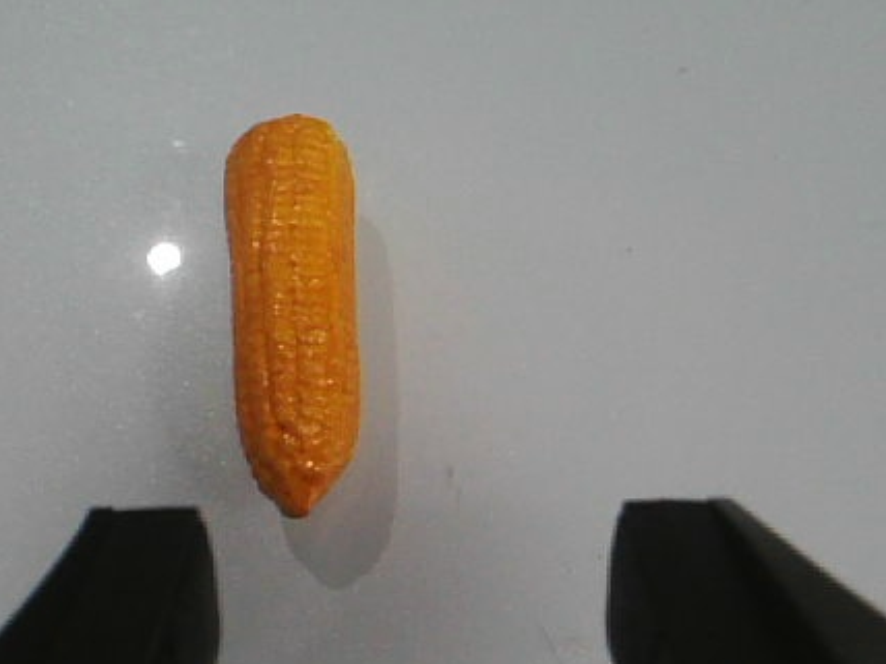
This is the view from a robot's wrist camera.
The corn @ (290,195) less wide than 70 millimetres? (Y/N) Y
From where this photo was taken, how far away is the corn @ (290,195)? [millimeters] 325 millimetres
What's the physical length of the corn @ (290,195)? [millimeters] 132 millimetres
